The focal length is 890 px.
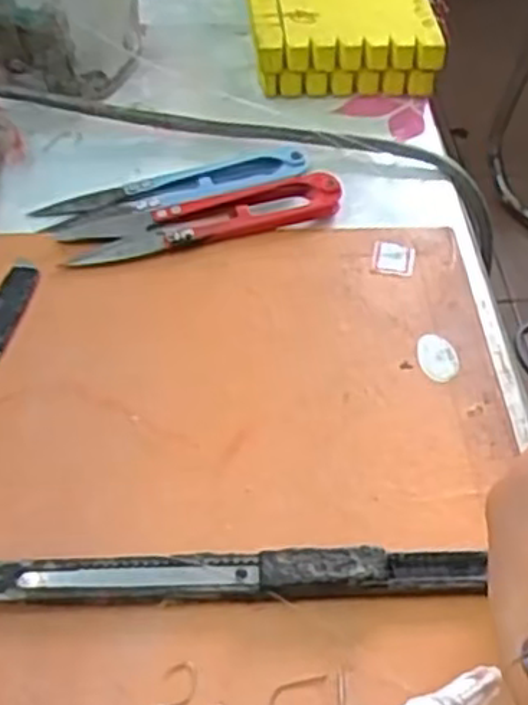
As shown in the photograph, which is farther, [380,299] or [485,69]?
[485,69]

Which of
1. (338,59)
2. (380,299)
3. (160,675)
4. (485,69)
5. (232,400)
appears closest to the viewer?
(160,675)

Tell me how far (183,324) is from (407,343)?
0.072m

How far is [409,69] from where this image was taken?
37.7 centimetres

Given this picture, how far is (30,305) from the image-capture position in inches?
11.41

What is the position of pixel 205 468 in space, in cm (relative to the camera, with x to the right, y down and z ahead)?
(-1.6, 3.3, 25.2)

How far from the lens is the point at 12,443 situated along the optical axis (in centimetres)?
25.5

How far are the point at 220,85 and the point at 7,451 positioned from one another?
20.6 cm

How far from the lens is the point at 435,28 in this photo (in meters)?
0.381

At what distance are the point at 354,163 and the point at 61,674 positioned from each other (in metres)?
0.221

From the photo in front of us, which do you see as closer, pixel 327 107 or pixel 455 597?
pixel 455 597

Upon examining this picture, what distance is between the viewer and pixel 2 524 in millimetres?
239

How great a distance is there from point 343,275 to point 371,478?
3.32 inches

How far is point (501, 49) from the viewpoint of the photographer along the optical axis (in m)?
1.443

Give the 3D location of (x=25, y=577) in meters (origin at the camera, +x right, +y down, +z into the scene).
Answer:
(-0.059, 0.056, 0.223)

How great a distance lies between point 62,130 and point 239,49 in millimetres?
98

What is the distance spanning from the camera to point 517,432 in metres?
0.263

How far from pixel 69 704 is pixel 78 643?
0.015 metres

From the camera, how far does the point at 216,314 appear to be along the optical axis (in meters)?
0.292

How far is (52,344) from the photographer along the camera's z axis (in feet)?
0.912

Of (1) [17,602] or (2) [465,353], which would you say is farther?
(2) [465,353]

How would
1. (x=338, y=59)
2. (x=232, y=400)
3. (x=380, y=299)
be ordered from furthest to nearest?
1. (x=338, y=59)
2. (x=380, y=299)
3. (x=232, y=400)

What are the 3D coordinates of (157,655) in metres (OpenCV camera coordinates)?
(-0.025, 0.073, 0.214)
